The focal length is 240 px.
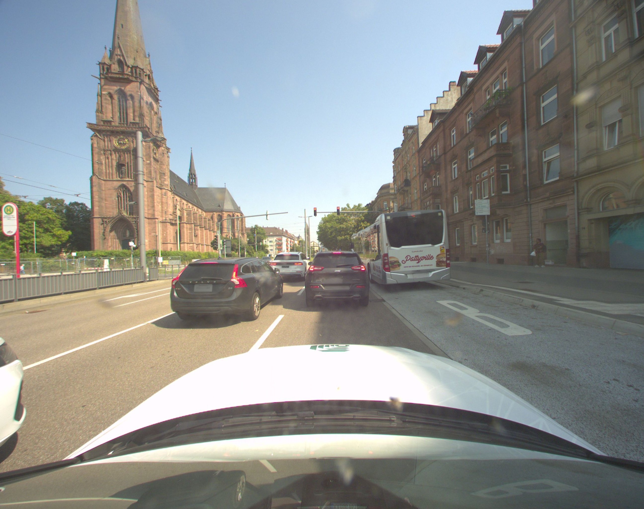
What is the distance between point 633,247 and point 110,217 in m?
78.6

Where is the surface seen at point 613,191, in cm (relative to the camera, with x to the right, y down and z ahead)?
(1390, -294, 1169)

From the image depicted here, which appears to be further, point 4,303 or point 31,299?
point 31,299

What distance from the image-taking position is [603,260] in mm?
12364

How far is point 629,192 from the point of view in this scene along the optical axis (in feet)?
35.1

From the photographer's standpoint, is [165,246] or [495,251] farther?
[165,246]

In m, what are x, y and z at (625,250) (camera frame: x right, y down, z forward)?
(14.43, -0.12, 11.64)

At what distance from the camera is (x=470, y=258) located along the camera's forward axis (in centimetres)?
2311

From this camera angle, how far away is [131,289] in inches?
491

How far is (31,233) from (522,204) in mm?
70859

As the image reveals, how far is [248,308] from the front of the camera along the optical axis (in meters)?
5.30

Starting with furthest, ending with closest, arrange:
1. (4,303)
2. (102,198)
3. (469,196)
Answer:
1. (102,198)
2. (469,196)
3. (4,303)

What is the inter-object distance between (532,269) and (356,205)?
57365mm

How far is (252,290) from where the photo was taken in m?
5.26

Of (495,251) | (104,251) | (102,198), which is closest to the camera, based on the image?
(495,251)

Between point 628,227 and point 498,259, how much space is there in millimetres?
7713

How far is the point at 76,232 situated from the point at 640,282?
94.3 metres

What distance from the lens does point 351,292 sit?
251 inches

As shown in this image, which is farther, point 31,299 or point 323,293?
point 31,299

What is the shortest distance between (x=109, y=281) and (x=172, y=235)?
65.8 metres

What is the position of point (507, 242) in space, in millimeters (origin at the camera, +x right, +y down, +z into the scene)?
(13455, -769, 17897)

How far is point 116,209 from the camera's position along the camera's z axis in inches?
2271

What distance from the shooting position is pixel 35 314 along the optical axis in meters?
7.53
